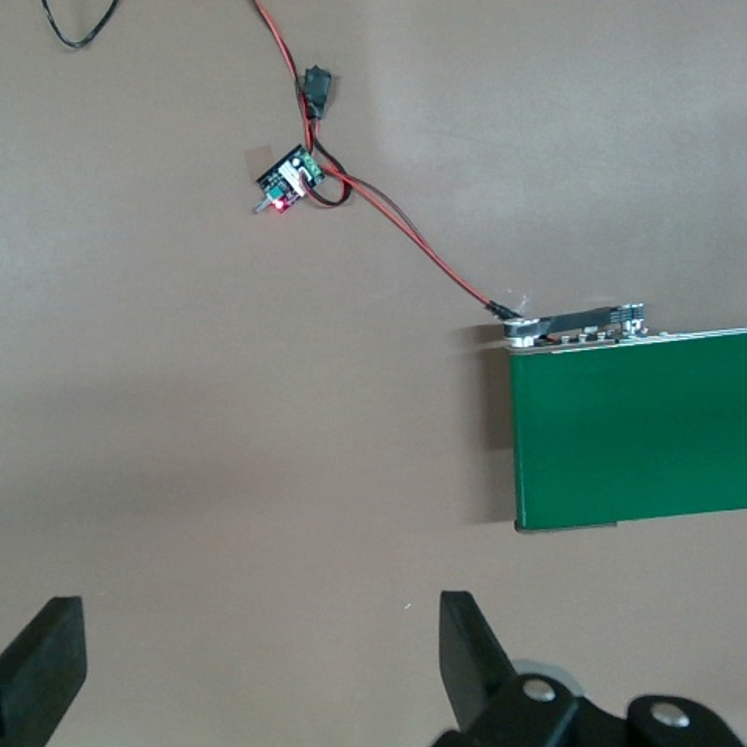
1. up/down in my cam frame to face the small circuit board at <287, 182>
Up
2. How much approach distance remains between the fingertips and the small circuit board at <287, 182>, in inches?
14.3 inches
